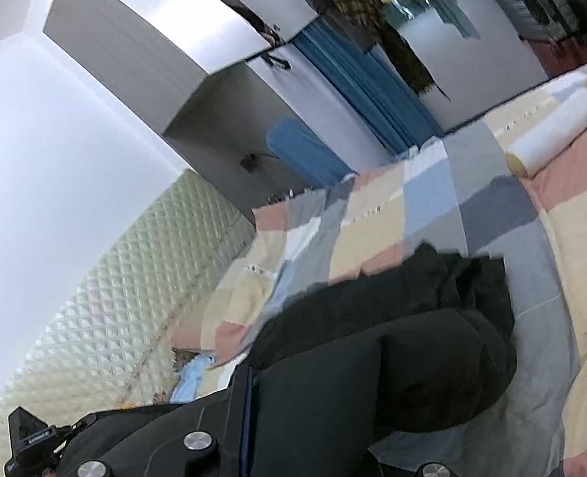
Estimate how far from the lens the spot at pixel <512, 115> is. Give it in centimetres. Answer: approximately 79.6 centimeters
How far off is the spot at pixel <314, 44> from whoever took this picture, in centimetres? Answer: approximately 211.2 centimeters
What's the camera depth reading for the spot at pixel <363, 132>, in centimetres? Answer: approximately 224.6 centimeters
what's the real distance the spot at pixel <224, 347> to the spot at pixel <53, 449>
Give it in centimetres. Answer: approximately 66.9 centimeters
